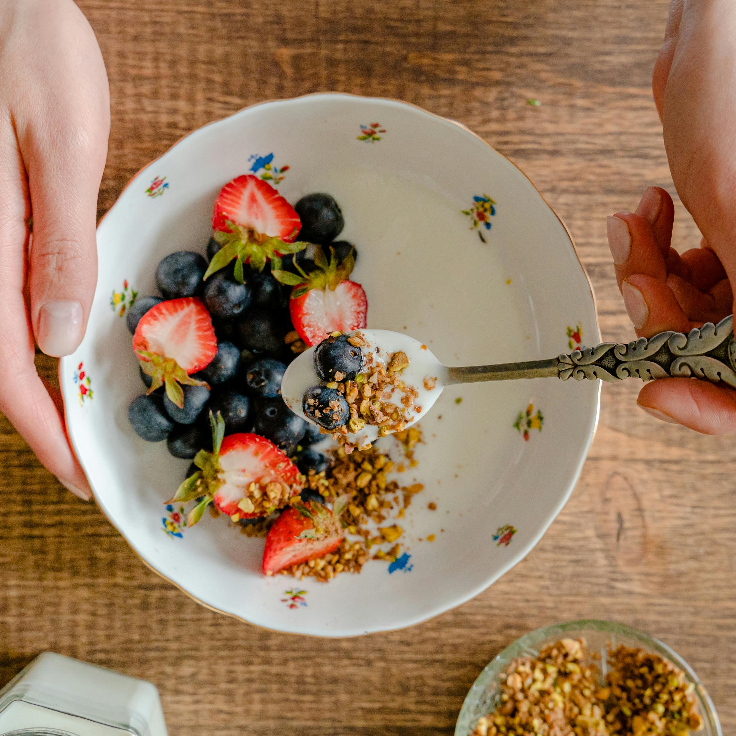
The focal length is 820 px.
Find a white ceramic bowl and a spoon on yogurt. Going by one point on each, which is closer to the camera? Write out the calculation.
White ceramic bowl: at (406, 292), depth ≈ 34.5 cm
Spoon on yogurt: at (433, 374), depth ≈ 29.6 cm
Compare the depths: 29.6 < 34.5
Closer: spoon on yogurt
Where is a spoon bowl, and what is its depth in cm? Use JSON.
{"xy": [385, 352], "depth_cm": 29.8}
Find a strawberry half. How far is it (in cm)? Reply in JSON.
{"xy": [240, 476], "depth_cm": 31.8}
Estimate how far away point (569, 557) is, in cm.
35.1
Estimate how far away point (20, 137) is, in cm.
28.1
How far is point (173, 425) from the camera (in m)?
0.324
